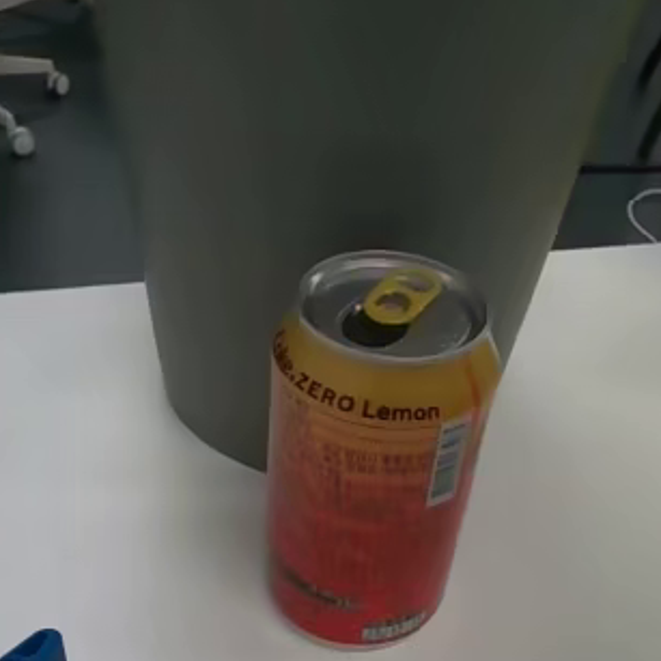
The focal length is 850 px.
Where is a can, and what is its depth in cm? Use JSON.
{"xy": [377, 451], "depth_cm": 22.5}
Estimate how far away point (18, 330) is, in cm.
40.4
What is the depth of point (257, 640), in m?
0.29
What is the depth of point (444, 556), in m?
0.27
